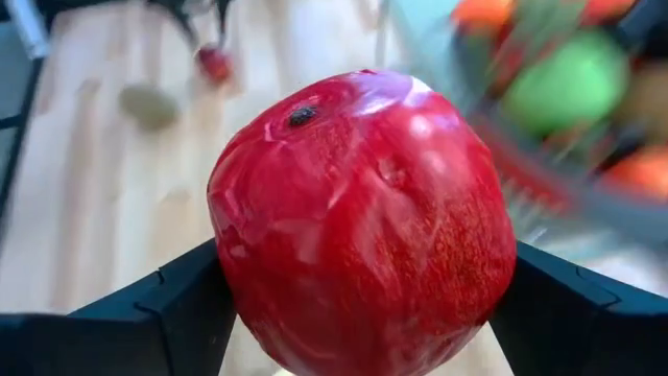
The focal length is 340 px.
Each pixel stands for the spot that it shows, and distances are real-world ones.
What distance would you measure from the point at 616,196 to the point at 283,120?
0.16 metres

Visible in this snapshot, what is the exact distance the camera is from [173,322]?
0.208 feet

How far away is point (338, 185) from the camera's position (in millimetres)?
67

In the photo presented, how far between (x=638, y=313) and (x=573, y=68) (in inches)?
7.50

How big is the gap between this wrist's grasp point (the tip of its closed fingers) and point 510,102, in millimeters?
158

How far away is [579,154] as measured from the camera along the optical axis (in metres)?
0.19

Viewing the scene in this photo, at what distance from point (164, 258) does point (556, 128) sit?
38.7cm

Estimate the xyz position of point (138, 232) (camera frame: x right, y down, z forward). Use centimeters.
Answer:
(-22.7, 5.4, 39.5)

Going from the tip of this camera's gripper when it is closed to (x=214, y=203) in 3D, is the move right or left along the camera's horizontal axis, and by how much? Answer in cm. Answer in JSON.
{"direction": "left", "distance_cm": 3.8}

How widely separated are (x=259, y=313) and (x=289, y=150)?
0.04 m

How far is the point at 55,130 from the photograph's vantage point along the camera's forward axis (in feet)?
1.55

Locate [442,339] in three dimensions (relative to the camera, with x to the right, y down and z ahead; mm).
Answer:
(23, 33, 72)

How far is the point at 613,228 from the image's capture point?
0.497 feet

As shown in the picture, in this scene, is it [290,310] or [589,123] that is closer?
[290,310]

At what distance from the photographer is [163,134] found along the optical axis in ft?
1.51

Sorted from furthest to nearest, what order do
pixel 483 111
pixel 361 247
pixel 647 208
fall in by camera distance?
pixel 483 111 → pixel 647 208 → pixel 361 247

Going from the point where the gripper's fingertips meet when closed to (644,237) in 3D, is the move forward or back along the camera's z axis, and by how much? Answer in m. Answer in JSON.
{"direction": "forward", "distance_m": 0.039}

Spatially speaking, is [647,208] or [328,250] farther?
[647,208]

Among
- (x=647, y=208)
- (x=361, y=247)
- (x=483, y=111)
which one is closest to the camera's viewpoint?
(x=361, y=247)

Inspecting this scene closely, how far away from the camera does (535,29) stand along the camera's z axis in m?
0.19

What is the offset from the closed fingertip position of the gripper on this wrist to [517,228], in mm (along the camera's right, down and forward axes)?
(118, 10, 126)

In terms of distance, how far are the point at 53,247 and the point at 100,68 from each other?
0.954ft

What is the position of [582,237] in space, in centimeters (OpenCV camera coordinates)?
(17.1, 3.5, 23.0)

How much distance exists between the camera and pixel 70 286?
37.0 centimetres

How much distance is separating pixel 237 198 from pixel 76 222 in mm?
439

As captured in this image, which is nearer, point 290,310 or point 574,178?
point 290,310

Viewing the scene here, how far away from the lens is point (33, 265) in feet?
1.25
